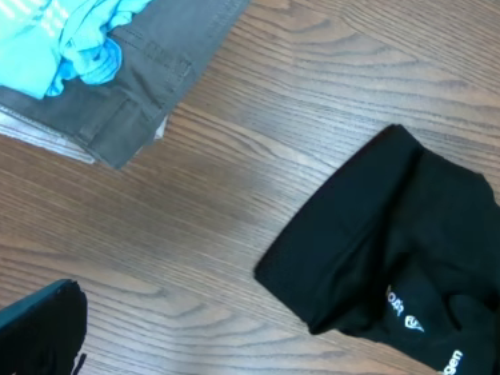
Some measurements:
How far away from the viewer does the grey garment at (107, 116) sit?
Approximately 303 millimeters.
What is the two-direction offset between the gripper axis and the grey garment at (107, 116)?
Left 130 millimeters and down 39 millimeters.
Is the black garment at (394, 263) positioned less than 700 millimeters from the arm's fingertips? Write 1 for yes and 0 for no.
1
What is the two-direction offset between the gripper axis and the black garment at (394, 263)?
Right 95 millimeters and down 201 millimeters.
